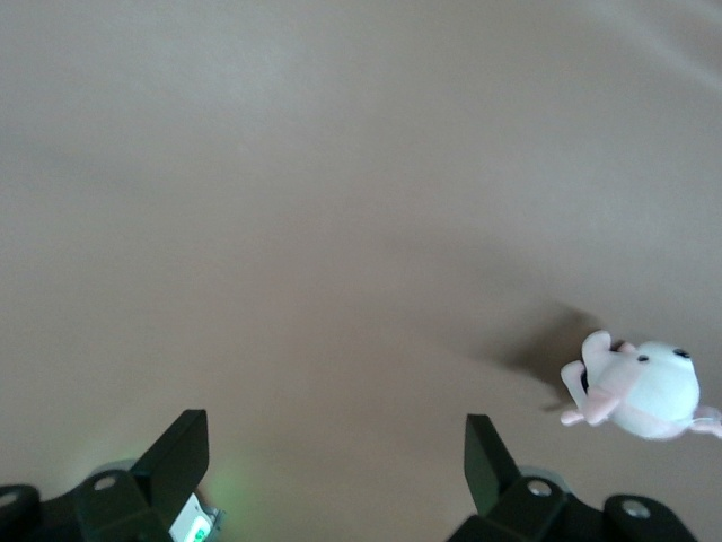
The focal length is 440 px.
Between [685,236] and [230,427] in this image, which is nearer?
[685,236]

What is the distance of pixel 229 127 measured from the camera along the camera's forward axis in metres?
0.541

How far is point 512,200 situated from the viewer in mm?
559

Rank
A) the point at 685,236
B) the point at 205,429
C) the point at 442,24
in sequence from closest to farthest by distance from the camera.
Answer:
the point at 205,429 → the point at 442,24 → the point at 685,236

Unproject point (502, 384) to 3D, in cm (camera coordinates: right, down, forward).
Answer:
(19.9, 15.6, 62.8)

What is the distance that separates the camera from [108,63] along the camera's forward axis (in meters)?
0.523

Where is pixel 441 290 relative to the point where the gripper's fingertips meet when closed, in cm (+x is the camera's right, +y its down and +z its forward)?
(11.5, -4.2, 42.8)

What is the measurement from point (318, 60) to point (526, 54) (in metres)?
0.247

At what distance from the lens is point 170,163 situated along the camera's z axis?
55.3 centimetres

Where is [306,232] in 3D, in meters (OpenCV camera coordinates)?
(-0.076, -0.057, 0.574)

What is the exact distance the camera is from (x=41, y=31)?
0.515m

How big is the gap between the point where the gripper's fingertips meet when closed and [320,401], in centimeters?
49.3

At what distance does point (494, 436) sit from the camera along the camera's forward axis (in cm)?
13.1

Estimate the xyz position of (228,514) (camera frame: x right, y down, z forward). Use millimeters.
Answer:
(-218, 382, 696)

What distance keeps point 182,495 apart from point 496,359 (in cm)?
54.5

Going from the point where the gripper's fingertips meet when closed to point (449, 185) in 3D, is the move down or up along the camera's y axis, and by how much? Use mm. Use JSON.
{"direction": "up", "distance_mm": 177}

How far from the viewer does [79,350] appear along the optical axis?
62.5 cm

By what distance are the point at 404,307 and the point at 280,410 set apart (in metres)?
0.241

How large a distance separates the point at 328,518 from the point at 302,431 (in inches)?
6.46

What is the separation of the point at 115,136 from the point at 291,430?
468mm

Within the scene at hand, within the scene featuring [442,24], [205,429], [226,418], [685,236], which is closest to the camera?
[205,429]

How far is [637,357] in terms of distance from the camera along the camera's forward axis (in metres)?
0.519

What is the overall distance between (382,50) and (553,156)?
0.246m

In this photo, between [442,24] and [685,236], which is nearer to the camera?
[442,24]

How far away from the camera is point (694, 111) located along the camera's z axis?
1.732ft

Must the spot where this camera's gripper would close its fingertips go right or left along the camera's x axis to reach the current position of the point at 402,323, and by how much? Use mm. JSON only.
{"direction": "right", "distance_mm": 63}

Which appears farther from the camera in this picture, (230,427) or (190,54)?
(230,427)
